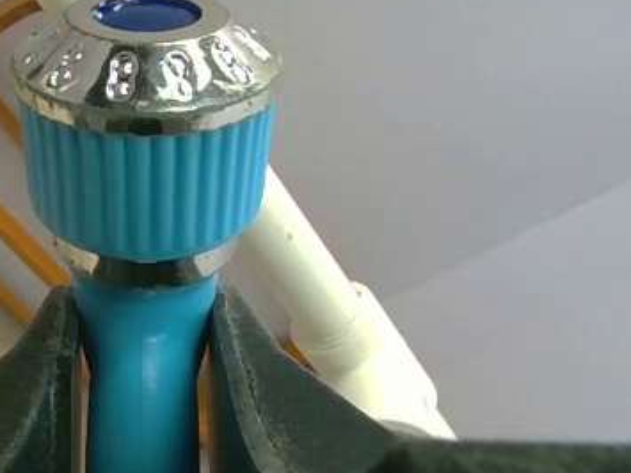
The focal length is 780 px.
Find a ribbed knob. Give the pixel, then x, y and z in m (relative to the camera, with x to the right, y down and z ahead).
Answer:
(143, 182), at (-0.022, -0.007, 0.096)

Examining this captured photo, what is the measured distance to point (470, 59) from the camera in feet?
2.310

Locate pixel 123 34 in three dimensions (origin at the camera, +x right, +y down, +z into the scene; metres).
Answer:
(-0.025, -0.026, 0.097)

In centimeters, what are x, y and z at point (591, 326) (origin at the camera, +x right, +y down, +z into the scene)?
(23.7, 7.9, 74.7)

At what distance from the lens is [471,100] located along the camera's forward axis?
0.731 meters

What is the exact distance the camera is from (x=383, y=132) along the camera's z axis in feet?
2.405

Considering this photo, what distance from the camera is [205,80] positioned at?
95 millimetres

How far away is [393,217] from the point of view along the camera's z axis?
798 mm

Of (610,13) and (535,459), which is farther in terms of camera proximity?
(610,13)

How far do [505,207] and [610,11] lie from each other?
205 millimetres

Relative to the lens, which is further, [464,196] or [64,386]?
[464,196]

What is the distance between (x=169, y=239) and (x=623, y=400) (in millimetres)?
657

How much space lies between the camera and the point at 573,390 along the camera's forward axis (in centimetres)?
71.3

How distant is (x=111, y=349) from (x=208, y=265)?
0.021 meters

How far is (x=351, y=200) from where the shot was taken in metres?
0.773

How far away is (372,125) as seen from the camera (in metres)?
0.725

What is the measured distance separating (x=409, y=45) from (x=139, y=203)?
614mm
